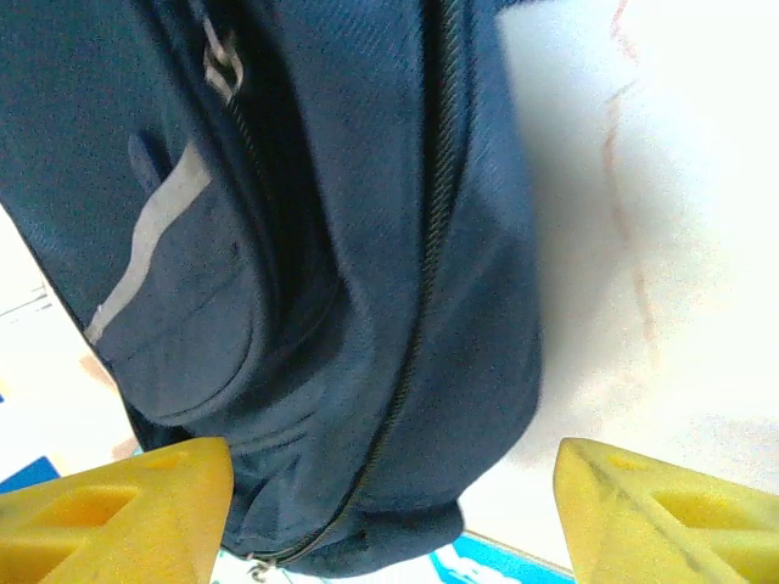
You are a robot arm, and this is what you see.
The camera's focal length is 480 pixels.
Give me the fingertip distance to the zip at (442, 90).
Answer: approx. 0.068 meters
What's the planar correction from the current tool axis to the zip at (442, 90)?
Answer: right: 0.007 meters, up: 0.067 meters
